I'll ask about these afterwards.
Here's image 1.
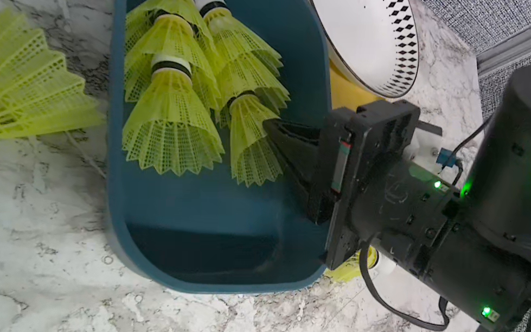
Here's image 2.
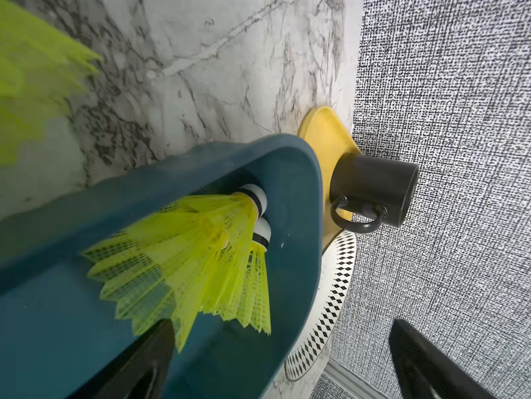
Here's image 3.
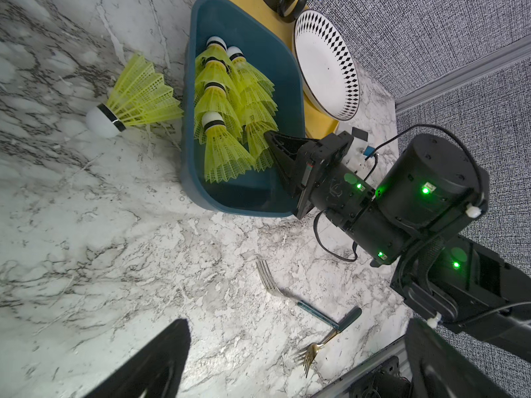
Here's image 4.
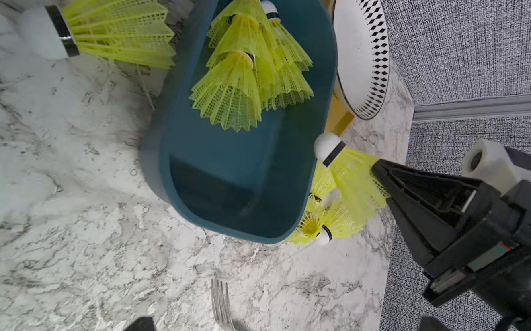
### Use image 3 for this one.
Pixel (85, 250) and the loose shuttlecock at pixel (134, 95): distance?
14.1 centimetres

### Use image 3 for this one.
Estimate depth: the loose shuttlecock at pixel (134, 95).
22.9 centimetres

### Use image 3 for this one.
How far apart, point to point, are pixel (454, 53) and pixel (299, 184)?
72.4 centimetres

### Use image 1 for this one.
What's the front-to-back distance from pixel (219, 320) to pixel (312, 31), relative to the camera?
5.1 centimetres

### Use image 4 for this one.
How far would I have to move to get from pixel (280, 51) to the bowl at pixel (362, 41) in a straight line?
28.1 centimetres

